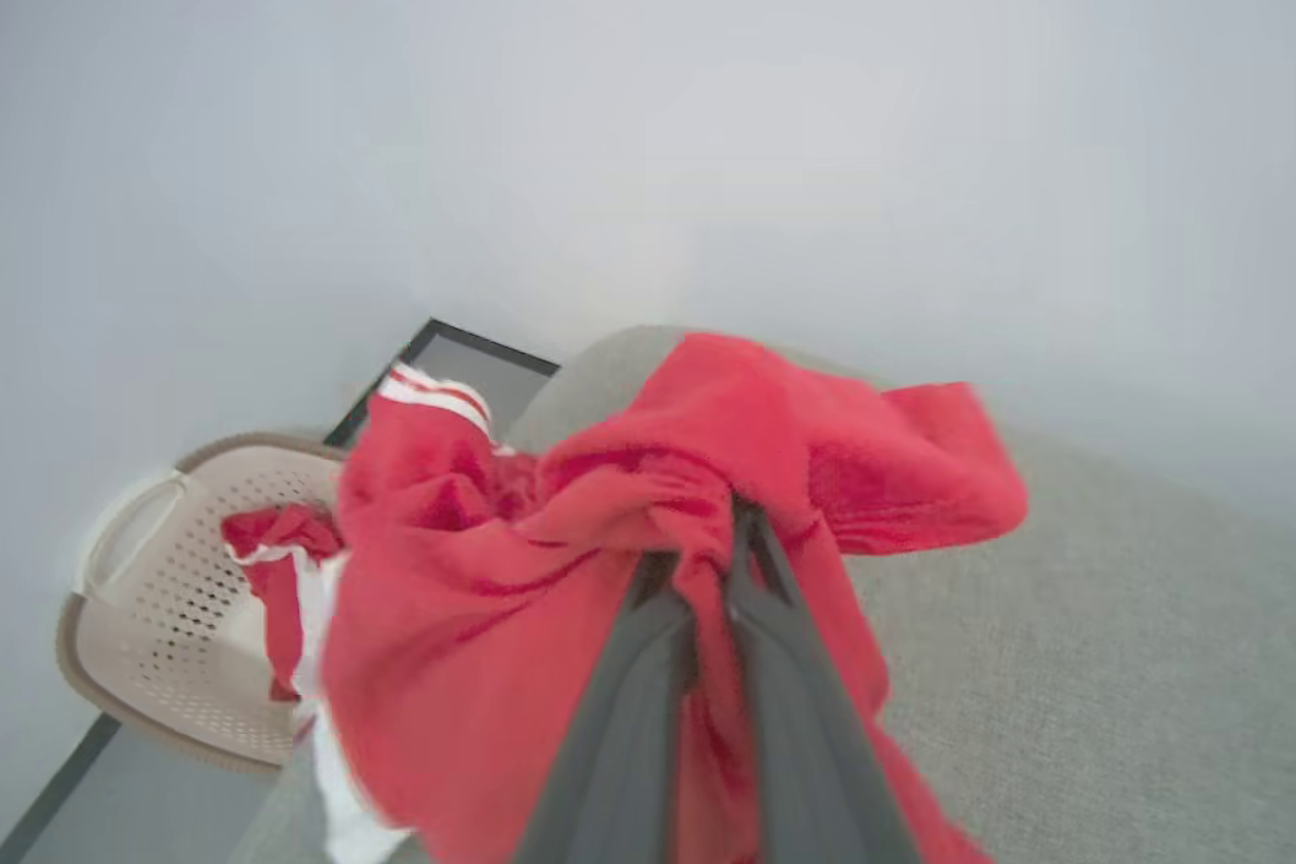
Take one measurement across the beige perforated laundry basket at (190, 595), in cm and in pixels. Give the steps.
Actual size ~ 26.2 cm
Edge pixels: (166, 740), (217, 442)
Size in pixels = sqrt((217 - 166)**2 + (740 - 442)**2) = 302 px
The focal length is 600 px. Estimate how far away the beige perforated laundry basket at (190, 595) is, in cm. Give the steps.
Distance = focal length * actual size / size in pixels = 600 * 26.2 / 302 = 52.1 cm
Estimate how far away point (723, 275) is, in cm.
52.2
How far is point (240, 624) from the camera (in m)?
0.600
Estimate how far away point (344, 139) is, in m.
0.561
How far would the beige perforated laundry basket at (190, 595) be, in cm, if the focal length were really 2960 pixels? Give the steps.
Distance = focal length * actual size / size in pixels = 2960 * 26.2 / 302 = 256.8 cm
